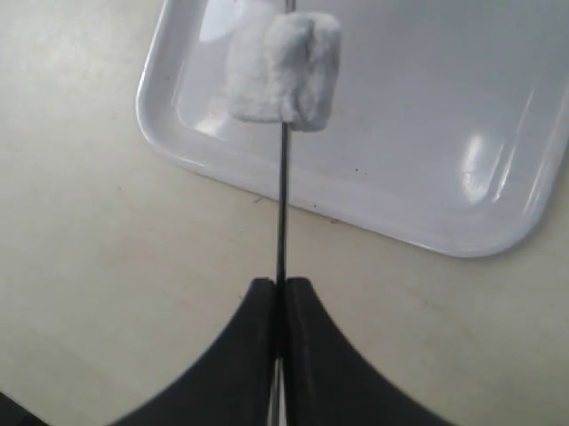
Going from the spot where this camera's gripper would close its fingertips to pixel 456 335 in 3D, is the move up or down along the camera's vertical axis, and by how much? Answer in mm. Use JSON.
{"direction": "down", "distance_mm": 30}

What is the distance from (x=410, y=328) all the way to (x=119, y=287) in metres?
0.151

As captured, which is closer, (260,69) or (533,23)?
(260,69)

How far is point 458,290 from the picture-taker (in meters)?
0.195

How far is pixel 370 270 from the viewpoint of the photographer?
205 mm

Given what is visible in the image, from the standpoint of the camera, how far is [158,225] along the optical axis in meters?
0.233

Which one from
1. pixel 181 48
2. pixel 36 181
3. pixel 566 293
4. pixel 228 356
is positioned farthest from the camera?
pixel 36 181

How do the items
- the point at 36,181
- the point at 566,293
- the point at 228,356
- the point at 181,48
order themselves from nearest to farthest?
1. the point at 228,356
2. the point at 566,293
3. the point at 181,48
4. the point at 36,181

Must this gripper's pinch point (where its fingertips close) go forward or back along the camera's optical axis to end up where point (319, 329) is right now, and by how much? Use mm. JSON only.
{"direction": "back", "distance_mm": 31}

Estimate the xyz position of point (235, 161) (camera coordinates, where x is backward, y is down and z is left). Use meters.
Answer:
(-0.220, -0.017, 0.024)

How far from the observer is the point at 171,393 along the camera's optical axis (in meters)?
0.067

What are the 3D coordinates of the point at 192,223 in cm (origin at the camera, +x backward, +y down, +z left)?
(-22.8, 1.5, 4.7)

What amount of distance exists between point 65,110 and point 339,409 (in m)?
0.240

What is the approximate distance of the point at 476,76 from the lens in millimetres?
194

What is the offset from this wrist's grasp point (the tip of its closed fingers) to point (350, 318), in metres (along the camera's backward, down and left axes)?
(-0.086, 0.027, -0.032)

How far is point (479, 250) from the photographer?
188 mm

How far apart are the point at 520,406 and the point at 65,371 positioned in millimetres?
229

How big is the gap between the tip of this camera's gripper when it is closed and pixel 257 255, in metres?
0.099

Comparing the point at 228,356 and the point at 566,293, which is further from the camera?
the point at 566,293

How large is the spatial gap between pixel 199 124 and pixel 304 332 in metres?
0.160

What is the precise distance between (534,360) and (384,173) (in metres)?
0.101

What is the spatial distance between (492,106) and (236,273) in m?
0.142

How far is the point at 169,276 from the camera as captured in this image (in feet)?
0.756

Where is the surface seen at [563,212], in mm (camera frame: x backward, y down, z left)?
(-186, 8, -118)

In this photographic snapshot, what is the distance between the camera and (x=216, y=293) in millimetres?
224

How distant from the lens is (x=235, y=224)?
222mm
